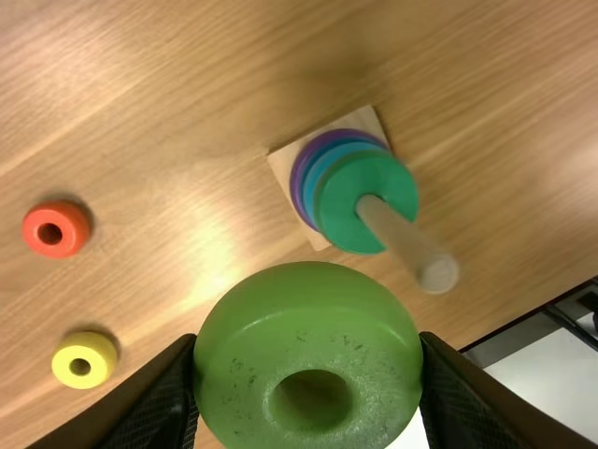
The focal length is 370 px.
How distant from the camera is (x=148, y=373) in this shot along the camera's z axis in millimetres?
67

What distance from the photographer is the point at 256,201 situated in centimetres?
29.1

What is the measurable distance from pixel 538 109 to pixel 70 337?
426 millimetres

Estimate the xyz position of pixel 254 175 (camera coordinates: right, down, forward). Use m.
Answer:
(-0.037, -0.037, 0.285)

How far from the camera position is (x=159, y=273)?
0.302m

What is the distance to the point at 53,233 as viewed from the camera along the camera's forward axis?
0.274 meters

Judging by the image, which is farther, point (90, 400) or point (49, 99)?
point (90, 400)

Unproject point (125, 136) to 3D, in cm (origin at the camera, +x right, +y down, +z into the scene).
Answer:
(-13.0, -6.4, 26.8)

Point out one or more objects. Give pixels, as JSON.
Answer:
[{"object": "held ring", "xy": [308, 319]}]

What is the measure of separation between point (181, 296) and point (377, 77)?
23.6 centimetres

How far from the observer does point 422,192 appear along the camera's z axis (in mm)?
302

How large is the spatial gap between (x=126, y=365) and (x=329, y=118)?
277 mm

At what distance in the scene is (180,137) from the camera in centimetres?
27.2

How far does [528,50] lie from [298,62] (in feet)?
0.578

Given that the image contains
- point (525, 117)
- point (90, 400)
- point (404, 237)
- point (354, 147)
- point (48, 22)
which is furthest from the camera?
point (90, 400)

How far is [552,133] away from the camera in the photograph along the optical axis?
29.7cm

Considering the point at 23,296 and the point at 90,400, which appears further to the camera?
the point at 90,400

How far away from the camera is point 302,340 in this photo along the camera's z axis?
7.9cm
